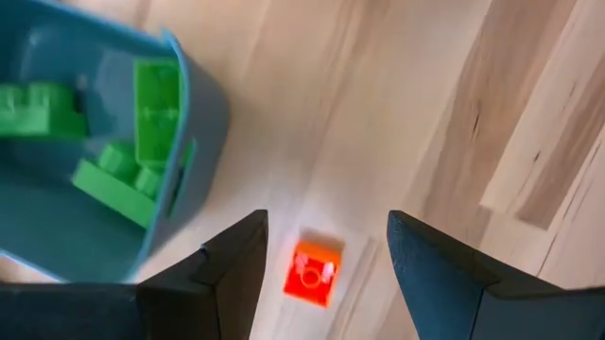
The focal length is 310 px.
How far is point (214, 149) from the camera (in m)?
0.204
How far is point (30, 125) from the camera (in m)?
0.216
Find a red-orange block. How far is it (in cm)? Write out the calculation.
Pixel: (314, 274)
Opposite edges: (304, 299), (320, 243)
Size in pixels = sqrt((320 - 304)**2 + (299 - 243)**2) = 58 px
Physical size ~ 3.9 cm
Depth = focal length * physical size / size in pixels = 310 * 3.9 / 58 = 20.8 cm
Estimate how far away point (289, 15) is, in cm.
20.8
